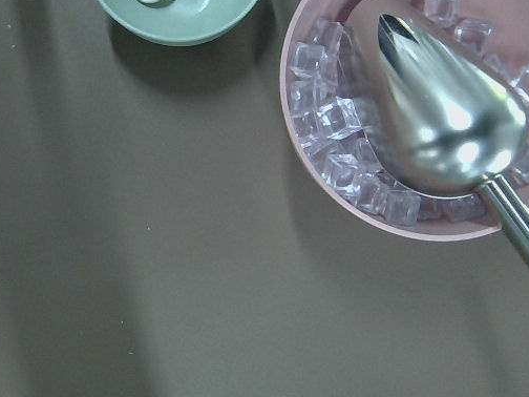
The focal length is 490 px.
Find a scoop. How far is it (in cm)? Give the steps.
Pixel: (446, 128)
Edge pixels: (424, 193), (508, 85)
Apparent size = √((508 − 424)² + (193 − 85)²) = 137 px
True size ≈ 8.4 cm
Distance = focal length × true size ÷ apparent size = 490 × 8.4 ÷ 137 = 30.0 cm
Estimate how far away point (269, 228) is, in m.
0.39
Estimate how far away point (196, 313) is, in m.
0.38
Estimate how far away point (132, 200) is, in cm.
38.7
